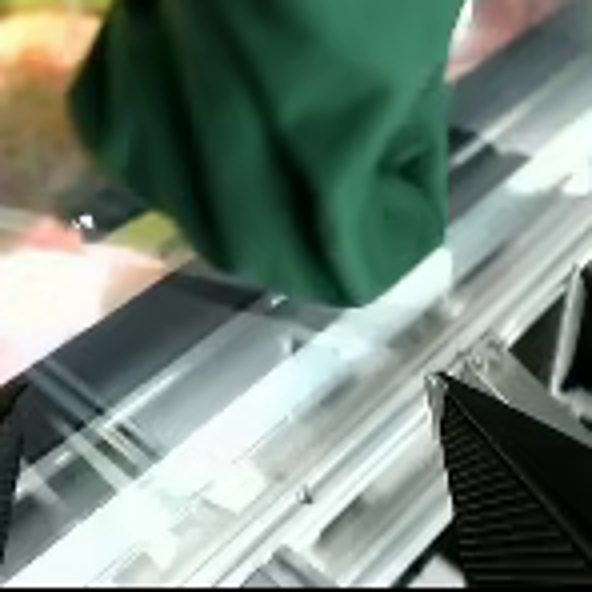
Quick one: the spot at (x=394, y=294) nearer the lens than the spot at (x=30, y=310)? No.
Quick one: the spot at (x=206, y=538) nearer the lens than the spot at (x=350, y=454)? Yes.
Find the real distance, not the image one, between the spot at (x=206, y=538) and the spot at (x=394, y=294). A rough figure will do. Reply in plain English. About 15 cm apart.
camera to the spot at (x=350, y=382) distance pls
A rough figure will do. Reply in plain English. Approximately 51 cm.
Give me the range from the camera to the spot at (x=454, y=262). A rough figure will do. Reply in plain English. Depth: 53 cm.
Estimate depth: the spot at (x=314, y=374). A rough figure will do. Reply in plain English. I'd say 46 cm.
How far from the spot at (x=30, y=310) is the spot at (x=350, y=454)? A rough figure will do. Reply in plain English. approx 25 cm
